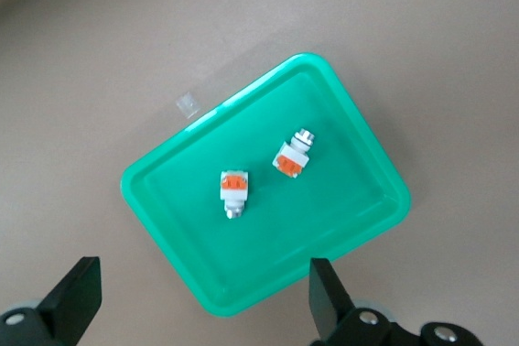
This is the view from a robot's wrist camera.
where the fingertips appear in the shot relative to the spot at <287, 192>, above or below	Below
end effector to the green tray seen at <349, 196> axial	32.6 cm
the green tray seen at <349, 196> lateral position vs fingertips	Right 17.7 cm
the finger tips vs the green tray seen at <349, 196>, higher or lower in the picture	Lower
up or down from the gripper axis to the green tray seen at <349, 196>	Down
